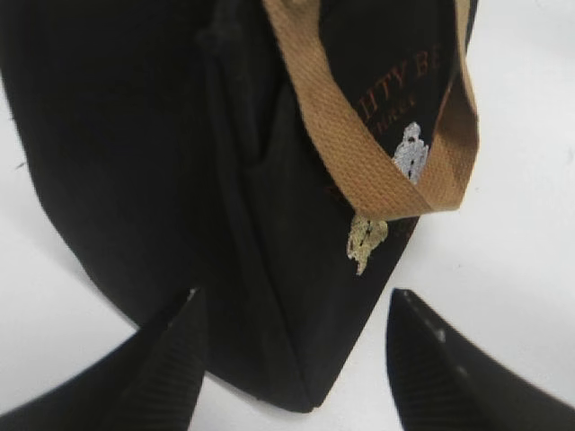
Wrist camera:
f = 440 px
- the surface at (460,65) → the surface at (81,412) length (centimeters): 21.2
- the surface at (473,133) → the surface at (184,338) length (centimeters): 18.5
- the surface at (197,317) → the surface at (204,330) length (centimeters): 1.0
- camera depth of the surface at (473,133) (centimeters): 22.6
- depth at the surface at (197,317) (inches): 4.2
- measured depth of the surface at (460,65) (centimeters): 21.5
